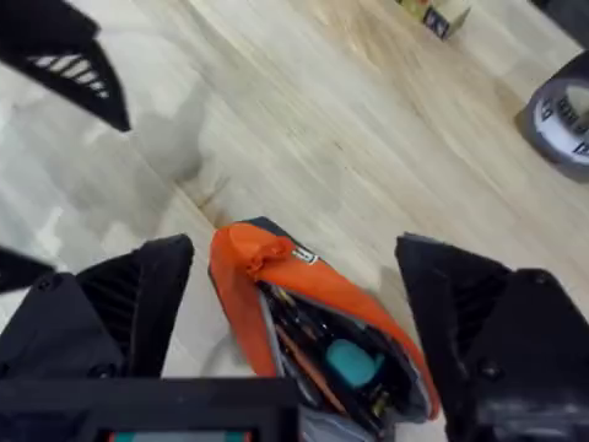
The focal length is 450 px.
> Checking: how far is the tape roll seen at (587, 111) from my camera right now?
The depth is 43.2 centimeters.
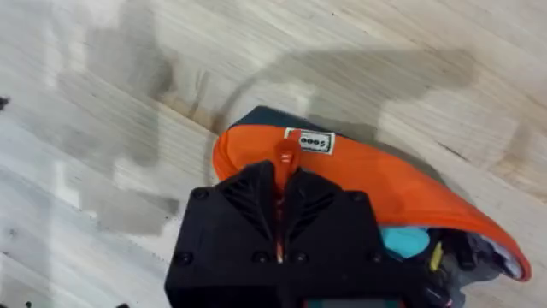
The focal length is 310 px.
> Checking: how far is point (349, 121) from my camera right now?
The depth is 26.6 centimeters.
